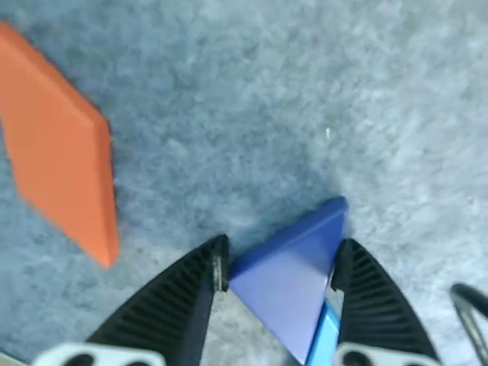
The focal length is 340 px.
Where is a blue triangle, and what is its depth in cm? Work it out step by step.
Position in the image: (278, 278)
Edge pixels: (240, 257), (326, 281)
Apparent span = √((326 − 240)² + (281 − 257)²) = 89 px
Actual span ≈ 3.0 cm
Distance from the camera = focal length × actual span / apparent span = 340 × 3.0 / 89 = 11.5 cm
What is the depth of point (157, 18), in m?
0.09
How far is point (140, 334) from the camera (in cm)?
8.1
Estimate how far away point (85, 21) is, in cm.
9.2
